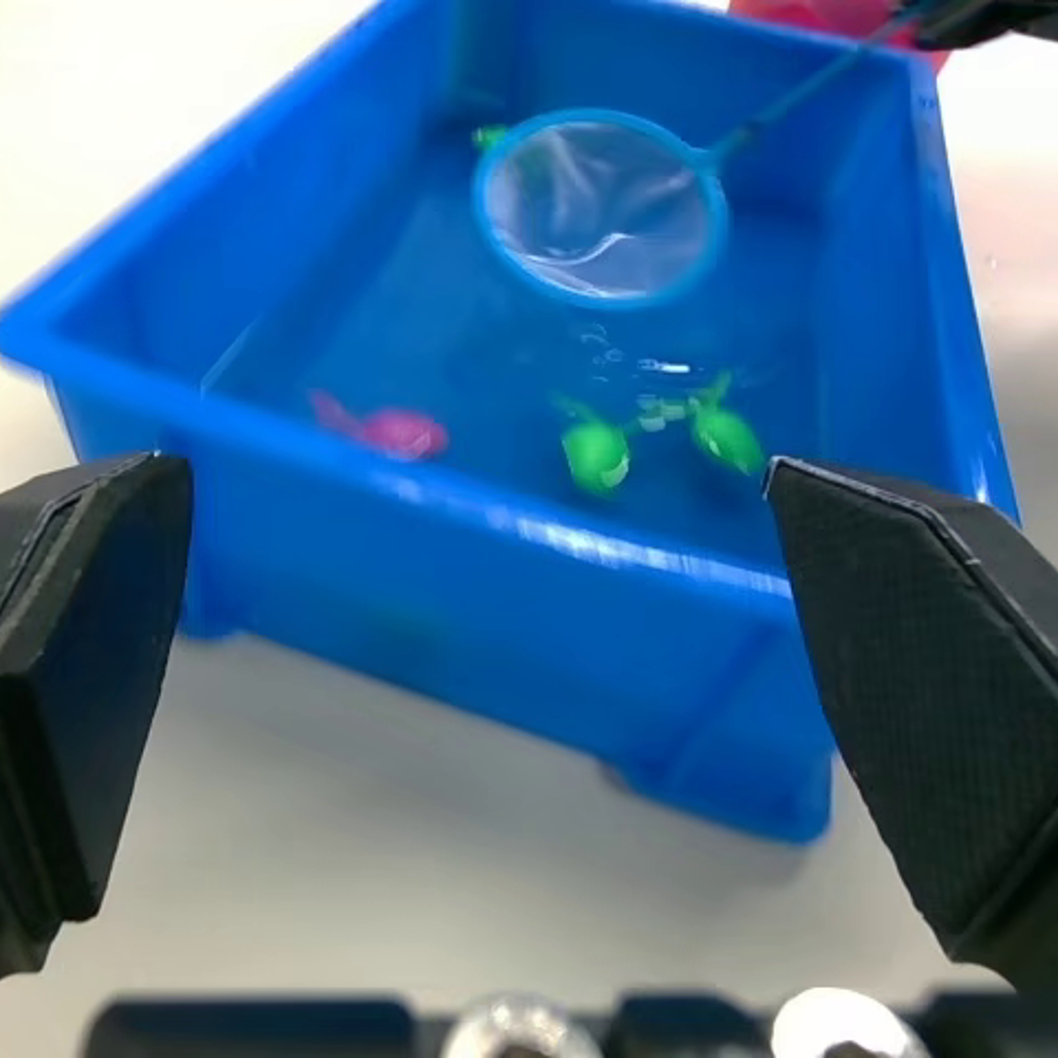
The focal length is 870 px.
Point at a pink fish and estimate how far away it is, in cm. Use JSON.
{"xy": [406, 435], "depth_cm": 24.4}
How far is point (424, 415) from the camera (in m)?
0.254
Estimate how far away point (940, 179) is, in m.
0.254
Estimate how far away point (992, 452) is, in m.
0.181
